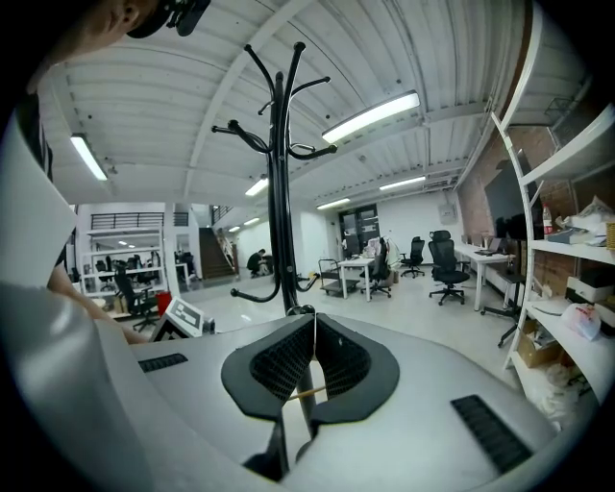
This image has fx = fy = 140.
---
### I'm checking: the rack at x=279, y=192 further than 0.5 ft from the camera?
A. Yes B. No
A.

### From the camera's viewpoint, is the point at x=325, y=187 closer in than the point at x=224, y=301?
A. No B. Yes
A.

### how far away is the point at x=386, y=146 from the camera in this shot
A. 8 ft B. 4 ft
A.

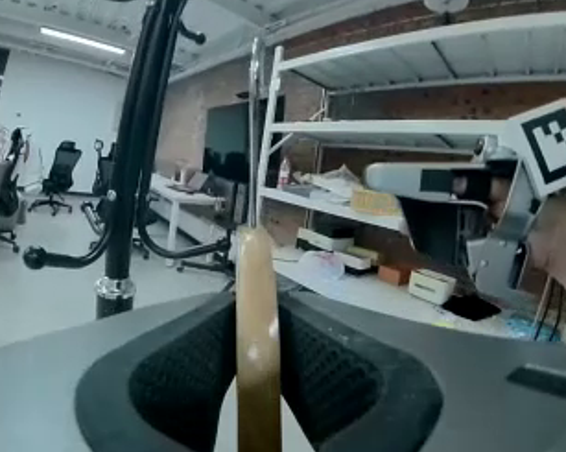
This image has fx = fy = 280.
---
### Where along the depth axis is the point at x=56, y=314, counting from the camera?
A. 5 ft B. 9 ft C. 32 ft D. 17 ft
A.

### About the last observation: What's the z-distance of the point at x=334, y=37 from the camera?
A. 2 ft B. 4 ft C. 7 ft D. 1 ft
C.

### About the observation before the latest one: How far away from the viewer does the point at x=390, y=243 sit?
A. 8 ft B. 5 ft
A.

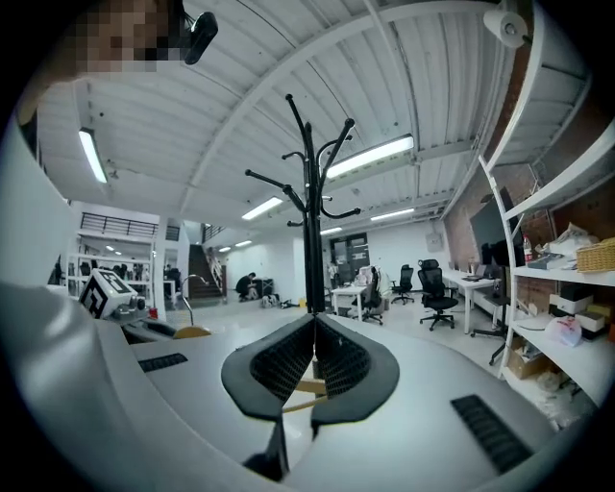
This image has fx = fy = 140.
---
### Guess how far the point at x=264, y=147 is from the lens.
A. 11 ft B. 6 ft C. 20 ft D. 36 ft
B.

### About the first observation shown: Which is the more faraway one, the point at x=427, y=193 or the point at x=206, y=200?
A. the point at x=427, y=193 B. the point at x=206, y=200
A.

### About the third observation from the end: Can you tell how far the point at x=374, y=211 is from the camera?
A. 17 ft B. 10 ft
A.

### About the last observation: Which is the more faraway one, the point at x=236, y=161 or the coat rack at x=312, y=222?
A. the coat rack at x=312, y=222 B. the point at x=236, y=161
B.

